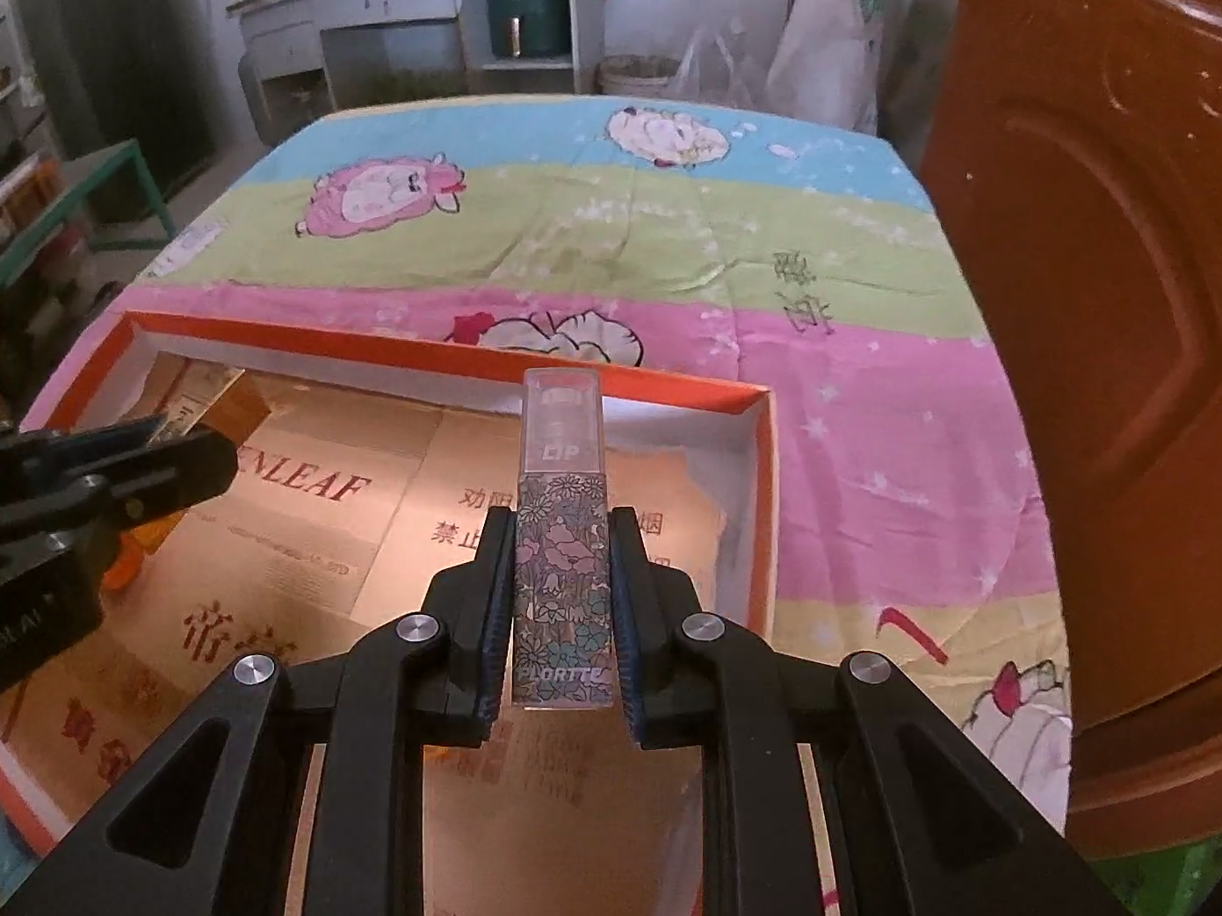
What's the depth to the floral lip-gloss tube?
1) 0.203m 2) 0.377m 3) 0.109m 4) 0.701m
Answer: 3) 0.109m
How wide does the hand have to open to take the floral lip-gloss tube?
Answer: 0.019m
